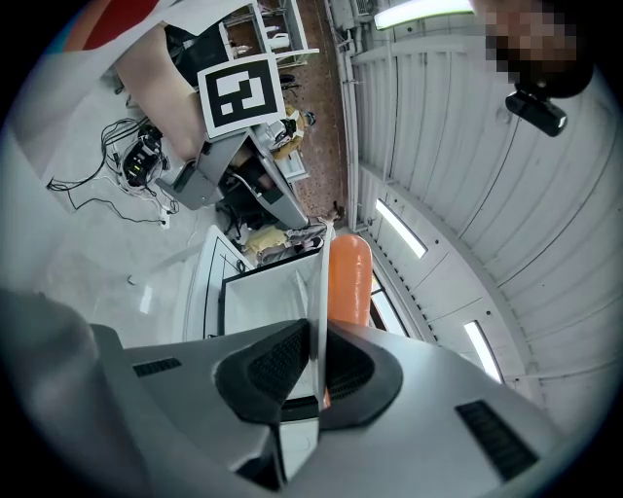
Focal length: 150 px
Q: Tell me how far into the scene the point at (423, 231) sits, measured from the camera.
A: Estimated at 75.4 inches.
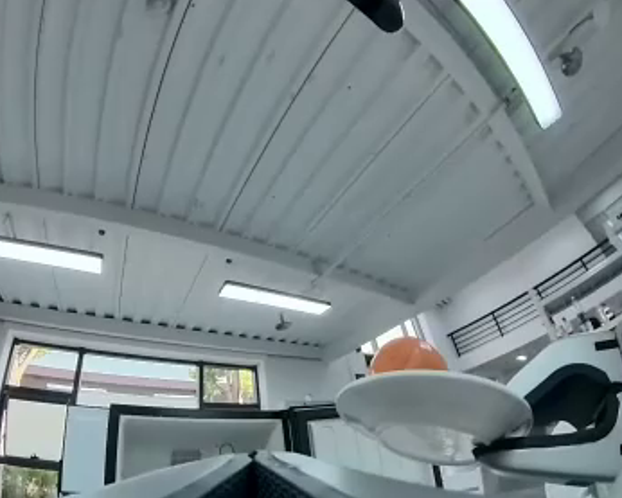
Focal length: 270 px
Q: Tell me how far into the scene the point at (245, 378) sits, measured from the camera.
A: Estimated at 144.5 inches.
